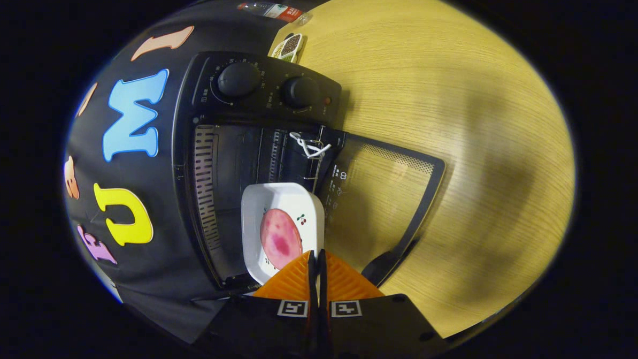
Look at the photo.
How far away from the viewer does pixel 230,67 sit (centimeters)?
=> about 9.4 centimeters
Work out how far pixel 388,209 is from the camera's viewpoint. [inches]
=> about 6.4 inches
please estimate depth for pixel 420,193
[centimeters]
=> about 13.6 centimeters
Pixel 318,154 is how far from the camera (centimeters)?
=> about 15.8 centimeters
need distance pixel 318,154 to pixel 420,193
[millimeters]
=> about 103 millimeters
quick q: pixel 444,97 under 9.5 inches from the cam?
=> yes
